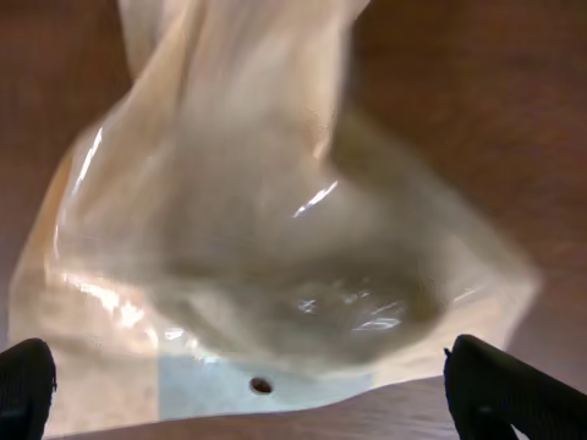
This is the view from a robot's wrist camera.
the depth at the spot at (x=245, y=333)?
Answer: 13.4 centimeters.
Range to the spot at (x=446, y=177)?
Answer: 14.1 centimeters.
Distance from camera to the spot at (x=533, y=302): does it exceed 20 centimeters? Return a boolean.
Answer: False
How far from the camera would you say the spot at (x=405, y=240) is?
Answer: 14.0 centimeters.
